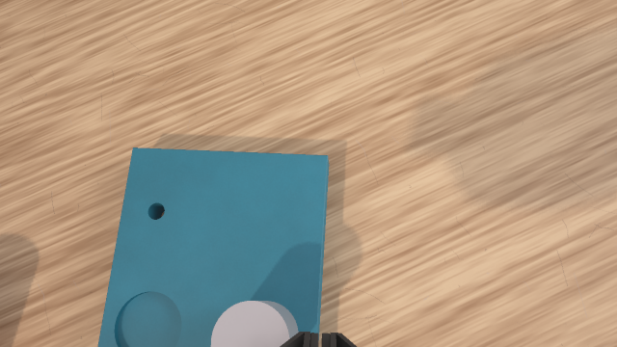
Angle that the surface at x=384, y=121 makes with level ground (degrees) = 0
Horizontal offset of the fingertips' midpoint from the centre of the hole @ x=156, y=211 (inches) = 4
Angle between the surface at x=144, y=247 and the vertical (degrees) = 90
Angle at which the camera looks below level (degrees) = 74
